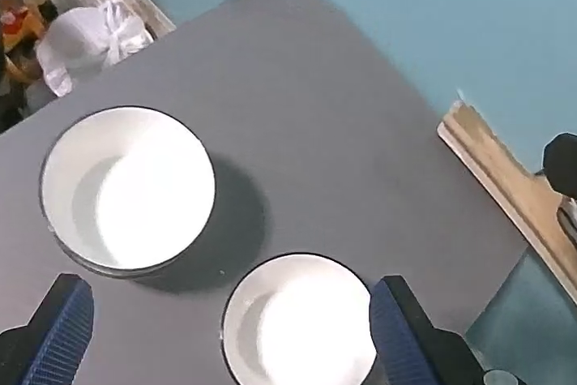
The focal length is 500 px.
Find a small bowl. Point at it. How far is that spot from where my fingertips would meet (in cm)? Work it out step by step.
Where the fingertips would meet: pixel (228, 281), depth ≈ 13.1 cm
Small bowl: pixel (125, 177), depth ≈ 37.0 cm
Ahead = object depth - fingertip depth = 37.0 - 13.1 = 23.9 cm
Right of the fingertips ≈ -7.8 cm
Down from the fingertips ≈ -1.5 cm
Distance = √(ahead² + right² + down²) = √(23.9² + (-7.8)² + (-1.5)²) = 25.2 cm
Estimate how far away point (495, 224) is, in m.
0.425
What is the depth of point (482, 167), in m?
0.415
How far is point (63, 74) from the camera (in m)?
0.805
